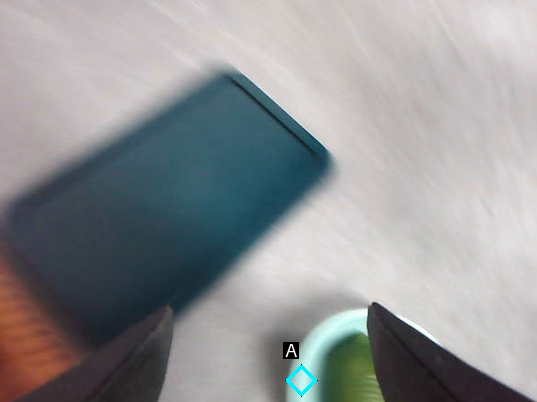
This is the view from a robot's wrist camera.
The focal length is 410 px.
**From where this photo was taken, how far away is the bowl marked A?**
318 millimetres

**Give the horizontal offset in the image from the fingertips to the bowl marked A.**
22 millimetres right

